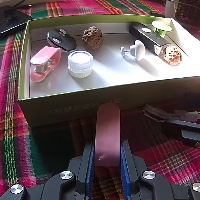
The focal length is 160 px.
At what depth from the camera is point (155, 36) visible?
0.251 metres

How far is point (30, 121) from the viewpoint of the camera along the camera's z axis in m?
0.153

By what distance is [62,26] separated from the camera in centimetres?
25.0

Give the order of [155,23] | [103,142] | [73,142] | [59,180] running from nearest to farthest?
[59,180], [103,142], [73,142], [155,23]

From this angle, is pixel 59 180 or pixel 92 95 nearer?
pixel 59 180

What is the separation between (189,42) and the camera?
25.8 centimetres

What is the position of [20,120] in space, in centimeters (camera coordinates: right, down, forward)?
(-8.8, 2.3, 16.4)

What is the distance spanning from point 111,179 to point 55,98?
3.48 inches

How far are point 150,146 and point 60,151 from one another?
3.55 inches

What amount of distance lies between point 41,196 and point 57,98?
3.56 inches

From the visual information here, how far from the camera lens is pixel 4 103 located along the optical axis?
0.176 m

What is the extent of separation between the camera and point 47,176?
13.2 cm

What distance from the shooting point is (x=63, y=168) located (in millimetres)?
139

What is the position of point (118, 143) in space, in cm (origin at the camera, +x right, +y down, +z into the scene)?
(1.3, 3.1, 11.3)

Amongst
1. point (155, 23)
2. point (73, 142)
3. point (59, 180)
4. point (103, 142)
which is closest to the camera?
point (59, 180)

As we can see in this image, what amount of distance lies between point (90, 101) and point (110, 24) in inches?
7.17

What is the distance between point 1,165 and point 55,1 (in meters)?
0.441

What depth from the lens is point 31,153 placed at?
144 mm

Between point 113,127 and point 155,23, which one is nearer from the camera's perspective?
point 113,127

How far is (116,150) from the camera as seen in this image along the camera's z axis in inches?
4.31

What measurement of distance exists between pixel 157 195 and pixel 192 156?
11.8 centimetres

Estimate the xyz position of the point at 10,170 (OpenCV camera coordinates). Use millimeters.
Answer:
(-88, 68, 130)

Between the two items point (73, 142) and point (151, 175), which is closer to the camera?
point (151, 175)
